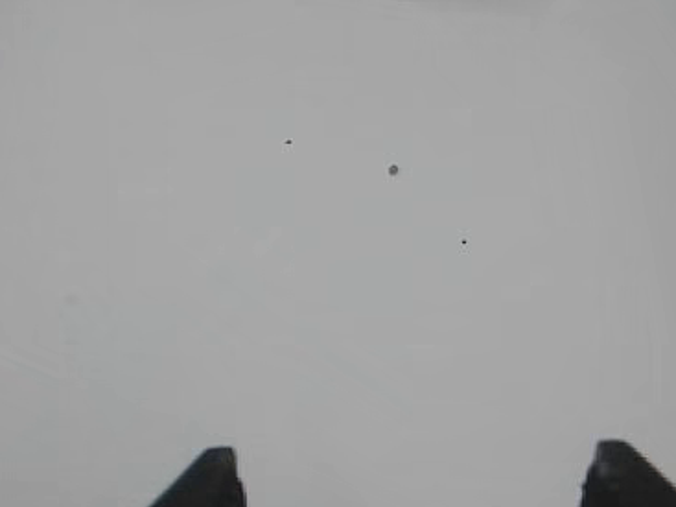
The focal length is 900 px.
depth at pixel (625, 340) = 38.3 cm
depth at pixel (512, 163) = 45.6 cm
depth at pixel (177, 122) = 49.3 cm
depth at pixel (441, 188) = 44.9 cm
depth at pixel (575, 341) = 38.5 cm
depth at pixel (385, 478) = 35.4 cm
